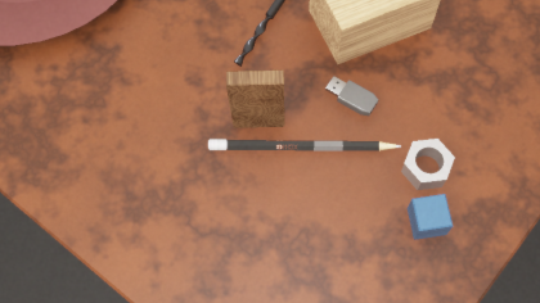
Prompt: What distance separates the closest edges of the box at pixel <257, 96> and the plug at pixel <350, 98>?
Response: 4 cm.

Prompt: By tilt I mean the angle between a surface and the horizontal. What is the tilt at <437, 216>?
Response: 0°.

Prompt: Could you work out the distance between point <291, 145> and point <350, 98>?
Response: 6 cm.

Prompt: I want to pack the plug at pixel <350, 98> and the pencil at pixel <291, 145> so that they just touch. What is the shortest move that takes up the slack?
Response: 2 cm.

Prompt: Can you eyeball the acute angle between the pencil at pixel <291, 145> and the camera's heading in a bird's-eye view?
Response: 85°.

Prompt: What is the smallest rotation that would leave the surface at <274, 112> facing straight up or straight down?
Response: 90°.

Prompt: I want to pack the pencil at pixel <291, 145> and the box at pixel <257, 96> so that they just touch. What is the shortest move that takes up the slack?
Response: 1 cm.

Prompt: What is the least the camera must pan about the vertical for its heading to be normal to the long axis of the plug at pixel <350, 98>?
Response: 33°.

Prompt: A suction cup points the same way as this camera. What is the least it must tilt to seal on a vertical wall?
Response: 67°.

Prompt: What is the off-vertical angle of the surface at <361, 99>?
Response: 89°.

